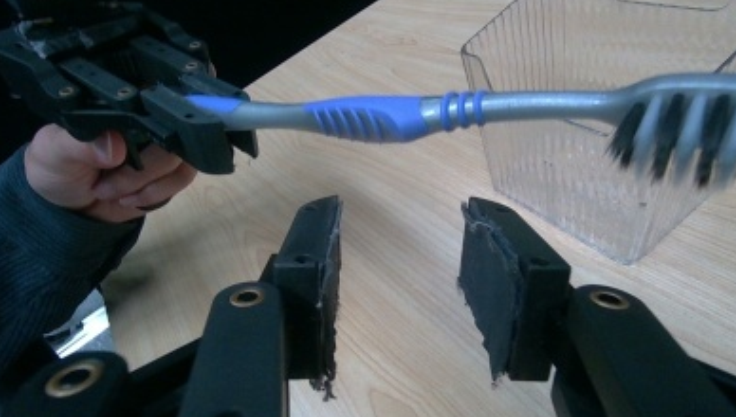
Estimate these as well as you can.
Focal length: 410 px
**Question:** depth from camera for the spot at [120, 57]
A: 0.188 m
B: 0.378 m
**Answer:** A: 0.188 m

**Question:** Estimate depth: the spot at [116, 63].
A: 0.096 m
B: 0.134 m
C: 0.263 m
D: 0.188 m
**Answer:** D: 0.188 m

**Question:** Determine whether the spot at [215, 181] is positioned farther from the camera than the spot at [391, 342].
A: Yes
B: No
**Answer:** A: Yes

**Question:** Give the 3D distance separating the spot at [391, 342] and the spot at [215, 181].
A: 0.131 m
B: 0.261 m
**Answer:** B: 0.261 m

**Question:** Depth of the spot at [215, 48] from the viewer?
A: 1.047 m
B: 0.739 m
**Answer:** A: 1.047 m

